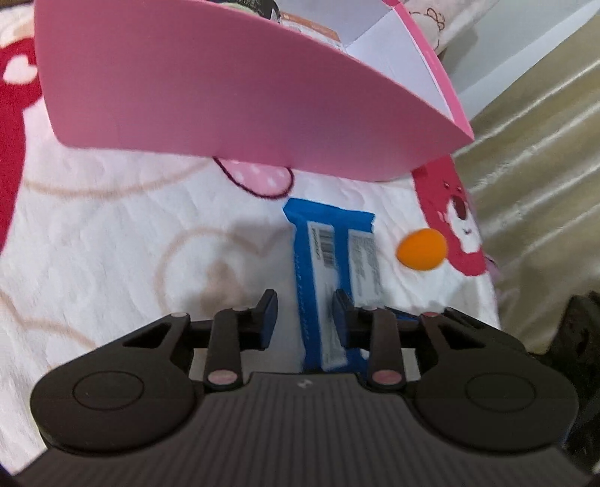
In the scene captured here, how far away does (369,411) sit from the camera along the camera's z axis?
5.0 centimetres

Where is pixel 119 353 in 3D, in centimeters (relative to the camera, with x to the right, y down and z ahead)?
(-5.3, 3.4, 6.2)

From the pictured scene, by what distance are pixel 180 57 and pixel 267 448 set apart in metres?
0.125

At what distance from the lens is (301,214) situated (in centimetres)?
18.4

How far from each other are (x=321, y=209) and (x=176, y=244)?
3.86 inches

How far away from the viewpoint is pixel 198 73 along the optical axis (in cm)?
9.7

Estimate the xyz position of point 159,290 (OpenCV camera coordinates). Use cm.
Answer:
(-7.3, 2.9, 12.6)

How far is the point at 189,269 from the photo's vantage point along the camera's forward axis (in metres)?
0.139

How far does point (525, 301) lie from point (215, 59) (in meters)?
0.749

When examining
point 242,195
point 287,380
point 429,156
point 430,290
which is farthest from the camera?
point 430,290

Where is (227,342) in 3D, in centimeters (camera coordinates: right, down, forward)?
(-2.3, 3.3, 7.7)

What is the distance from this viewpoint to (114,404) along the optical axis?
4.4 centimetres

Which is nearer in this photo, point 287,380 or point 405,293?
point 287,380

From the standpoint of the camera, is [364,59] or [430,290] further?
[364,59]

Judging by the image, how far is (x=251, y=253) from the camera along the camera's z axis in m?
0.163

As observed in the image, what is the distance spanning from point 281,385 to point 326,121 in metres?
0.136

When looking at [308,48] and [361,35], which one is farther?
[361,35]

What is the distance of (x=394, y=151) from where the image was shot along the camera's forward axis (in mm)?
196

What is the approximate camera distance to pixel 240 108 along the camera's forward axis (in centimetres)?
12.7

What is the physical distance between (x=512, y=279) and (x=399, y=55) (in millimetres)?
609

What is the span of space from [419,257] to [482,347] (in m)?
0.170

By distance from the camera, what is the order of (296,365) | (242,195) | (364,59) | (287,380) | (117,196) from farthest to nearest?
(364,59) → (242,195) → (296,365) → (117,196) → (287,380)

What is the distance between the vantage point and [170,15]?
6.5 cm
